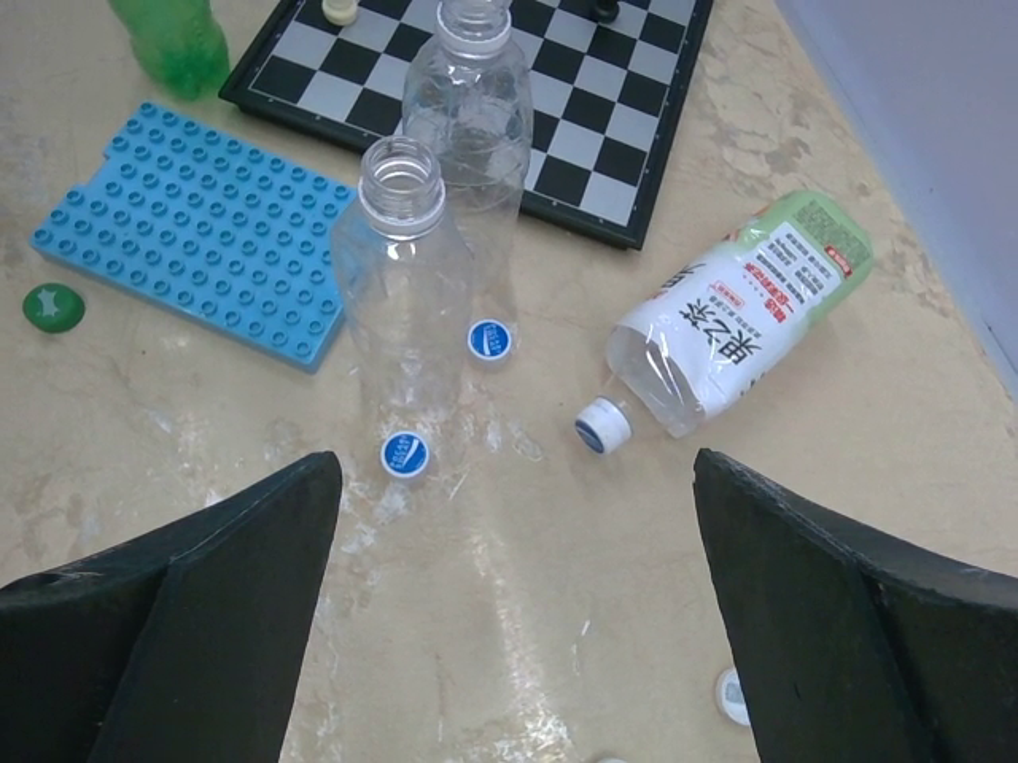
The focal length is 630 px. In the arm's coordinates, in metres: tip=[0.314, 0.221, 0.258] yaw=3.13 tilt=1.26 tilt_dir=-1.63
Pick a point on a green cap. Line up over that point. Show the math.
Green cap: at (54, 309)
Spot straight below the gripper: (456, 567)
Gap right in the picture: about -0.249 m
Gap up in the picture: about 0.143 m
Picture right, in the arm's axes = (cos(yaw), sin(yaw)) = (cos(3.13), sin(3.13)) = (-1.000, 0.012)
Picture up, in the arm's axes = (-sin(yaw), cos(yaw)) = (-0.012, -1.000)
Move = gap right * picture right + gap up * picture up = -0.249 * (-1.000, 0.012) + 0.143 * (-0.012, -1.000) = (0.247, -0.146) m
Target = tip + move = (0.314, 0.221) + (0.247, -0.146) = (0.561, 0.075) m
Length of the move = sqrt(0.247^2 + (-0.146)^2) = 0.287 m
Lined up before the move (within 0.02 m)? 0.287 >= 0.02, so no
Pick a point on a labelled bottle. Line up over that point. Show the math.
Labelled bottle: at (691, 350)
Spot straight below the gripper: (456, 567)
Gap right in the picture: about 0.127 m
Gap up in the picture: about 0.116 m
Picture right, in the arm's axes = (cos(yaw), sin(yaw)) = (cos(3.13), sin(3.13)) = (-1.000, 0.012)
Picture up, in the arm's axes = (-sin(yaw), cos(yaw)) = (-0.012, -1.000)
Move = gap right * picture right + gap up * picture up = 0.127 * (-1.000, 0.012) + 0.116 * (-0.012, -1.000) = (-0.128, -0.114) m
Target = tip + move = (0.314, 0.221) + (-0.128, -0.114) = (0.186, 0.107) m
Length of the move = sqrt((-0.128)^2 + (-0.114)^2) = 0.171 m
Lined up before the move (within 0.02 m)? 0.171 >= 0.02, so no
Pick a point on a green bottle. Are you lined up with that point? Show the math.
Green bottle: at (178, 43)
Spot straight below the gripper: (456, 567)
Gap right in the picture: about -0.200 m
Gap up in the picture: about 0.324 m
Picture right, in the arm's axes = (cos(yaw), sin(yaw)) = (cos(3.13), sin(3.13)) = (-1.000, 0.012)
Picture up, in the arm's axes = (-sin(yaw), cos(yaw)) = (-0.012, -1.000)
Move = gap right * picture right + gap up * picture up = -0.200 * (-1.000, 0.012) + 0.324 * (-0.012, -1.000) = (0.196, -0.326) m
Target = tip + move = (0.314, 0.221) + (0.196, -0.326) = (0.510, -0.105) m
Length of the move = sqrt(0.196^2 + (-0.326)^2) = 0.380 m
Lined up (within 0.02 m)? 0.380 >= 0.02, so no
